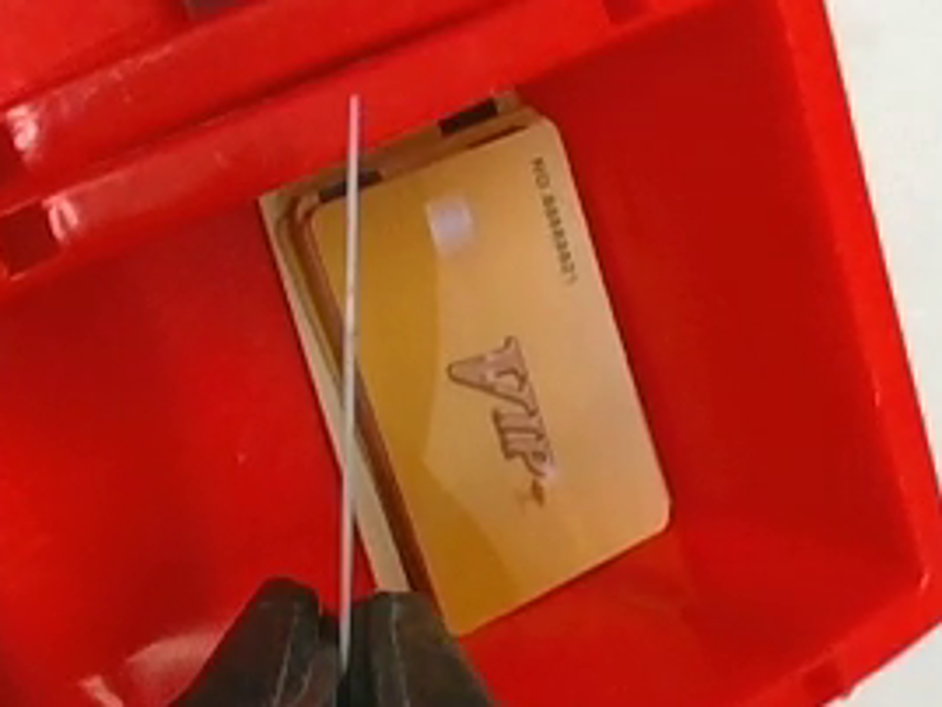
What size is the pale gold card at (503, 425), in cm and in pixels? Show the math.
Physical span ≈ 8.6 cm
Endpoints: (421, 153), (552, 588)
Apparent span = √((552 − 421)² + (588 − 153)²) = 454 px
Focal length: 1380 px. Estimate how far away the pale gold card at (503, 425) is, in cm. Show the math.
Depth = focal length × physical span ÷ apparent span = 1380 × 8.6 ÷ 454 = 26.1 cm
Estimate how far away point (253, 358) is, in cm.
25.2
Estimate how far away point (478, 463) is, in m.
0.258
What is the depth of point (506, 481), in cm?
26.0
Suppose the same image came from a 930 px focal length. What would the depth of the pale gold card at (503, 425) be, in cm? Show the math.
Depth = focal length × physical span ÷ apparent span = 930 × 8.6 ÷ 454 = 17.6 cm
